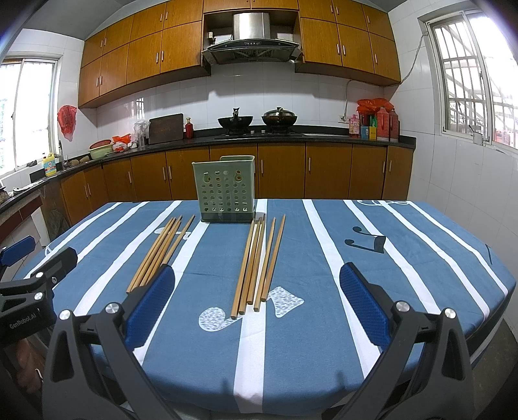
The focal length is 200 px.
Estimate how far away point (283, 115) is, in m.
1.568
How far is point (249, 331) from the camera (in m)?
0.200
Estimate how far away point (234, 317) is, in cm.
21.7
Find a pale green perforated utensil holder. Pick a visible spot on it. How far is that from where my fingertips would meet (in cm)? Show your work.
Where the fingertips would meet: pixel (259, 265), depth ≈ 12.9 cm
Pale green perforated utensil holder: pixel (223, 181), depth ≈ 42.3 cm
Forward = object depth − fingertip depth = 42.3 − 12.9 = 29.4 cm
Right of the fingertips ≈ -7.5 cm
Down from the fingertips ≈ -10.0 cm
Distance = √(forward² + right² + down²) = √(29.4² + (-7.5)² + (-10.0)²) = 31.9 cm
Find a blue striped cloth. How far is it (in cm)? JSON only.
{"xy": [292, 358], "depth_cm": 16.4}
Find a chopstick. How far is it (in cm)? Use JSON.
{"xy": [270, 236], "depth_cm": 39.0}
